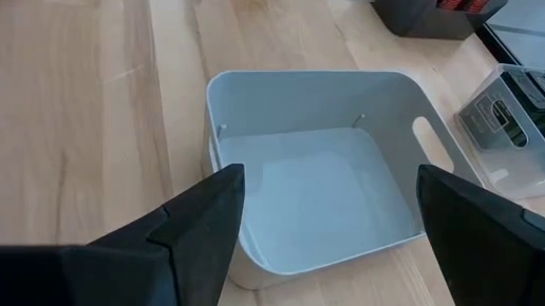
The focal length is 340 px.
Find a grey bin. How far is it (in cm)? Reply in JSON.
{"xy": [316, 127], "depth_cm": 33.6}
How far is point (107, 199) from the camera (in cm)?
23.7
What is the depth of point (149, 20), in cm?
35.2
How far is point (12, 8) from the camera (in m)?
0.30
